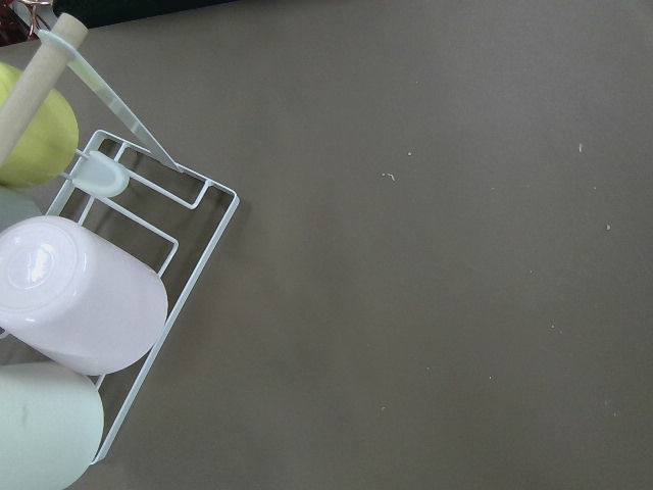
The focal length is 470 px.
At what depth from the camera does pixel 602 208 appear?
0.395m

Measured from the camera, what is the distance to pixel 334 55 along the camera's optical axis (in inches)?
16.54

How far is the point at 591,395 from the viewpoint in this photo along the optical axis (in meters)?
0.365

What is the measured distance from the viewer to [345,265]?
383 mm

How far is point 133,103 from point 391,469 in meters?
0.365

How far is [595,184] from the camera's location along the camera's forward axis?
399 millimetres

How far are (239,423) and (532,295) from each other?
250mm

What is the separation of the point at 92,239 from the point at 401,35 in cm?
32.4

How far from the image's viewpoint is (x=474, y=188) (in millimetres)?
397

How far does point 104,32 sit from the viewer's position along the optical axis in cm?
42.3

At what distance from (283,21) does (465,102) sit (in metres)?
0.178

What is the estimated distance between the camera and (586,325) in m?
0.376

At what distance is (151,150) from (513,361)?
32.3 centimetres

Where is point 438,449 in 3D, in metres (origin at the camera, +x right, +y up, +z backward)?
(0.084, -0.152, -0.356)

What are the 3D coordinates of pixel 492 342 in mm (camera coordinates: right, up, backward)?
(130, -74, -373)

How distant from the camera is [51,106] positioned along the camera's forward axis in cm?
28.5

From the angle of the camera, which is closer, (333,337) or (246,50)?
(333,337)

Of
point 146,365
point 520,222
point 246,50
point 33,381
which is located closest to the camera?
point 33,381

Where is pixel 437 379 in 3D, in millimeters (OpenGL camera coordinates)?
(85, -101, -367)

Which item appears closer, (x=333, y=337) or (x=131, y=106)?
(x=333, y=337)

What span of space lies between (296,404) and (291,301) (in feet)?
0.257

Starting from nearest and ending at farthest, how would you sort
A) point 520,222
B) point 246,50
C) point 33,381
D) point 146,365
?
point 33,381 → point 146,365 → point 520,222 → point 246,50

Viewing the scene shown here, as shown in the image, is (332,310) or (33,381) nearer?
(33,381)
